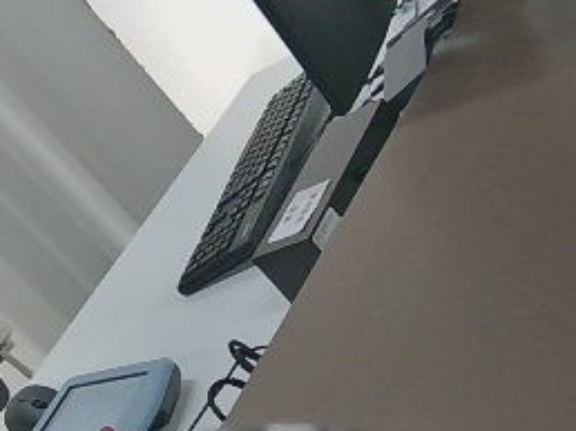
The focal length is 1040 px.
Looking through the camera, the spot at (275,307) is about 1.078 m away.
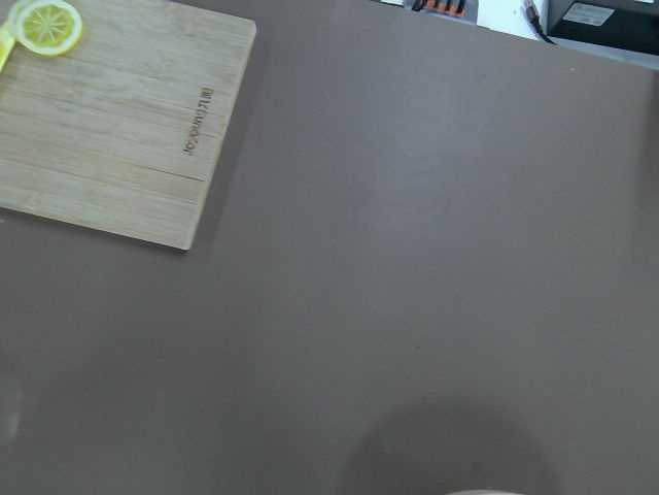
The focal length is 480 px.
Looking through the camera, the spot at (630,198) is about 0.477 m away.
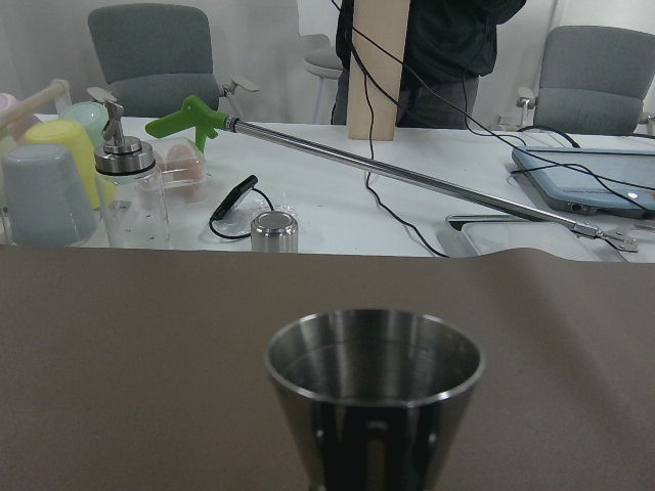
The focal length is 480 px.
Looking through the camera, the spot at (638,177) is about 0.801 m away.
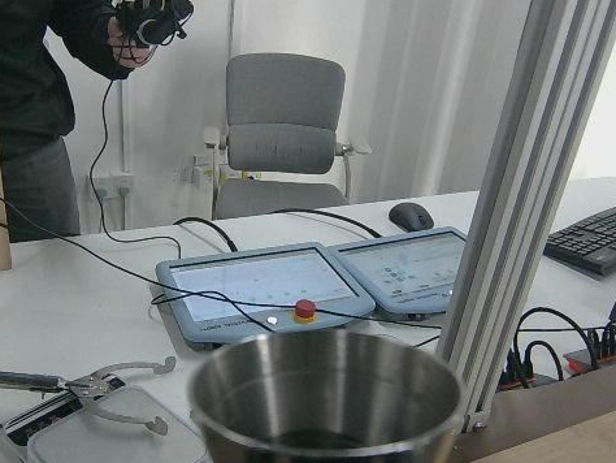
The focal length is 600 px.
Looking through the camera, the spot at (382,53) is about 2.739 m away.
